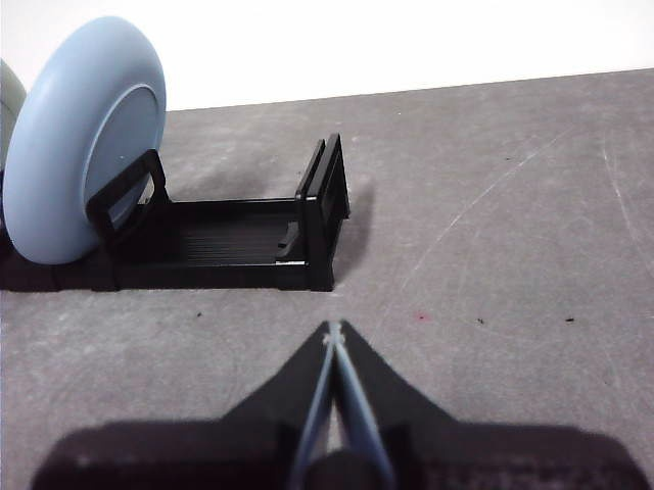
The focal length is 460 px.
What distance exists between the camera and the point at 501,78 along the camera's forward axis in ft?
2.38

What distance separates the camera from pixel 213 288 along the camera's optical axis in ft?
1.18

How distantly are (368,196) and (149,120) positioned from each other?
0.688ft

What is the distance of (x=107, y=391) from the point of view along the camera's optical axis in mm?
285

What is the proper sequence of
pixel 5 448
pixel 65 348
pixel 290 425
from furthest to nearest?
pixel 65 348 > pixel 5 448 > pixel 290 425

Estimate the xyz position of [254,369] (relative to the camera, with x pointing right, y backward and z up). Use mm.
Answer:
(-50, -286, -78)

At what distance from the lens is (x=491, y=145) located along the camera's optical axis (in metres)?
0.52

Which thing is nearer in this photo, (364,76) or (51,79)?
(51,79)

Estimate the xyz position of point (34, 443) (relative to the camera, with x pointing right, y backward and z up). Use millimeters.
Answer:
(-169, -258, -113)

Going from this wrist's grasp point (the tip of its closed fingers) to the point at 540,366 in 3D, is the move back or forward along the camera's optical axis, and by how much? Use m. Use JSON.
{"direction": "forward", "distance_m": 0.127}

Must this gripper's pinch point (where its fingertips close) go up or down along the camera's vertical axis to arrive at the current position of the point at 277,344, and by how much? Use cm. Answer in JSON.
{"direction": "down", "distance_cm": 4.0}

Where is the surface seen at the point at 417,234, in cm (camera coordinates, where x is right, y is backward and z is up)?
(7.0, -38.9, 0.8)

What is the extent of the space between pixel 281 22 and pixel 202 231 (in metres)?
0.44

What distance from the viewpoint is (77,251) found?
0.35m

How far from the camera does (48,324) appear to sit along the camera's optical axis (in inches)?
13.70

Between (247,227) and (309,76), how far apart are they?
425mm

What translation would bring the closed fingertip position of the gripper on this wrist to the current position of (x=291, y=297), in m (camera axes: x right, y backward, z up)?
(-0.032, -0.207, -0.014)

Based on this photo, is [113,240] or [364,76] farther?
[364,76]

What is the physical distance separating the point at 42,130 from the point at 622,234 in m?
0.40

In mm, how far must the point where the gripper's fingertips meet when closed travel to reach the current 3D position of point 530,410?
158

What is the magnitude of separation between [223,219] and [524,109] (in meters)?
0.41

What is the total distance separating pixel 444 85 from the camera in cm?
74.2

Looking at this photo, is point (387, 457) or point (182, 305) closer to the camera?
point (387, 457)

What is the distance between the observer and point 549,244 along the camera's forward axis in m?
0.35

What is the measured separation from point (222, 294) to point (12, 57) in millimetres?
748

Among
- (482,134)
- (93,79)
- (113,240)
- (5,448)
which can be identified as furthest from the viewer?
(482,134)

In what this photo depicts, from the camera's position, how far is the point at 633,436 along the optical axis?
0.22 meters
